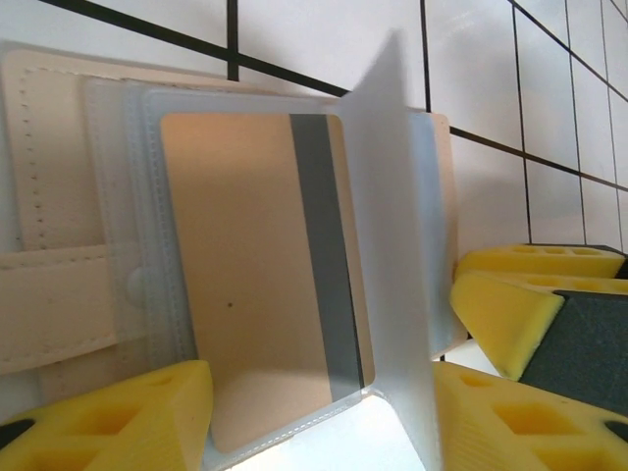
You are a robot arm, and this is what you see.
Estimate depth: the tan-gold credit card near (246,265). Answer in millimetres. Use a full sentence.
From the viewpoint of this photo, the tan-gold credit card near (246,265) is 104mm away.
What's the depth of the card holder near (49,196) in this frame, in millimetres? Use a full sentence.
The card holder near (49,196) lies at roughly 85mm from the camera.
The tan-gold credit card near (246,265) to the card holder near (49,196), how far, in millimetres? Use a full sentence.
The segment joining the tan-gold credit card near (246,265) and the card holder near (49,196) has a length of 48mm.
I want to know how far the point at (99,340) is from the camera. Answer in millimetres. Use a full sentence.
The z-distance from the camera to the point at (99,340) is 89mm.
